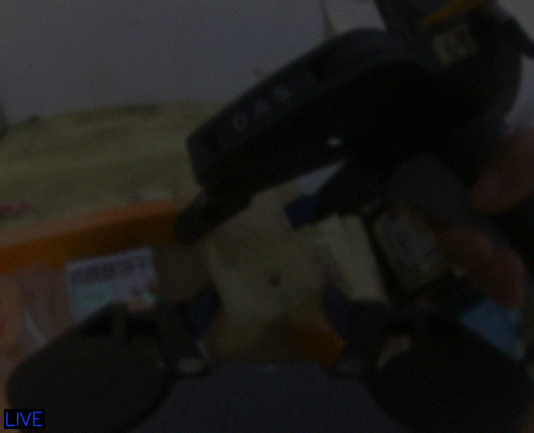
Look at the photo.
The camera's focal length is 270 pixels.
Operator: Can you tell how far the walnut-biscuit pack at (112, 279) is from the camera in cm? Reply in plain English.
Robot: Roughly 18.4 cm.
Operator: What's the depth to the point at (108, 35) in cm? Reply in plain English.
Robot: The point at (108, 35) sits about 26.3 cm away.
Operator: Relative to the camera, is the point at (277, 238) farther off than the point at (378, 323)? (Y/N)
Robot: Y
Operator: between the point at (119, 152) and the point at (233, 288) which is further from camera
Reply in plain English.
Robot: The more distant is the point at (119, 152).
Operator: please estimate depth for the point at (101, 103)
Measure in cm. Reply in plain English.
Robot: It's roughly 34.7 cm from the lens.
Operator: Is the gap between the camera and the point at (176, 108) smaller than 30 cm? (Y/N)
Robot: N
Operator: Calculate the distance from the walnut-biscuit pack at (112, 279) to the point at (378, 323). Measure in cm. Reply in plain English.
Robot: The distance is about 19.1 cm.
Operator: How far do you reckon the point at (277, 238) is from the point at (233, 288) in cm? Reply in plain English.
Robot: Roughly 3.9 cm.
